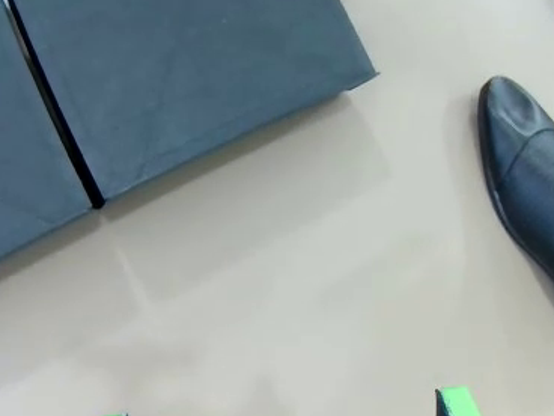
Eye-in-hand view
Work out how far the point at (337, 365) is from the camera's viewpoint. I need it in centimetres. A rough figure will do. It's roughly 39 centimetres from the lens.
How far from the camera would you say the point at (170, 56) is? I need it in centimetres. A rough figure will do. Maybe 35 centimetres.
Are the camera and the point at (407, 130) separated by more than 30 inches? no
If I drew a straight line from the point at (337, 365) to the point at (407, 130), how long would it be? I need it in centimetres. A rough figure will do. 20 centimetres
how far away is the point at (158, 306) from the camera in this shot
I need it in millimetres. The point at (158, 306) sits about 379 millimetres away.
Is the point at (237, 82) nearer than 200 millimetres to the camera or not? no
